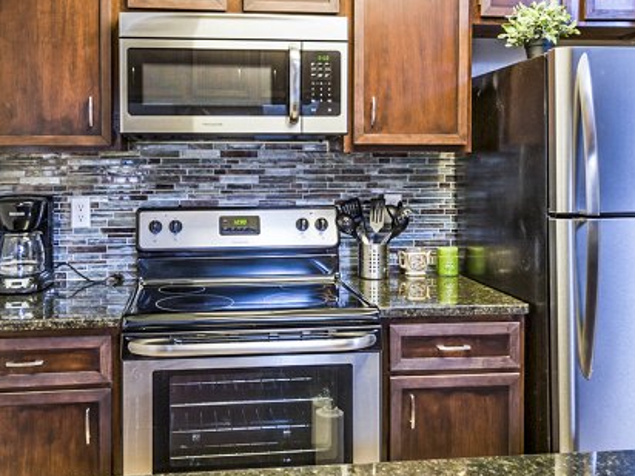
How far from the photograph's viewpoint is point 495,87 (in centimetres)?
239

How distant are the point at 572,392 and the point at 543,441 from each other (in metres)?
0.21

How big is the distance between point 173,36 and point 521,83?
3.97 feet

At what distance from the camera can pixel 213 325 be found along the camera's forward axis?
197cm

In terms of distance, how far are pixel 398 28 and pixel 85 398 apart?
169 centimetres

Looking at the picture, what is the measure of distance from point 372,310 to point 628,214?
0.84 meters

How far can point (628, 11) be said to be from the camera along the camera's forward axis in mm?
2522

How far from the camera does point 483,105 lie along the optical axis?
248cm

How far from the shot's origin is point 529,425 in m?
2.18

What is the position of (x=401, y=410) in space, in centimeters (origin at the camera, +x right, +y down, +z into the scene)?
(27, 56, 211)

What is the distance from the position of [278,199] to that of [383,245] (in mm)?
479

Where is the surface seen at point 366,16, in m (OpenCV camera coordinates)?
(0.18, -0.83, 2.36)

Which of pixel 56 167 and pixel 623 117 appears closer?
pixel 623 117

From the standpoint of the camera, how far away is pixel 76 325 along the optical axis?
194 centimetres

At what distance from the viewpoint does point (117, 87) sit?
7.41 feet

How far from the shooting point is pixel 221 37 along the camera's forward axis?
221cm

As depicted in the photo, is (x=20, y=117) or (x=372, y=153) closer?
(x=20, y=117)

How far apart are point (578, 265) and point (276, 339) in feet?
3.13

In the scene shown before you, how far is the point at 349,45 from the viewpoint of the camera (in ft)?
7.71

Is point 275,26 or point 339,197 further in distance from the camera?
point 339,197

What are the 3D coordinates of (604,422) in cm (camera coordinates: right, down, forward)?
(88, 57, 202)
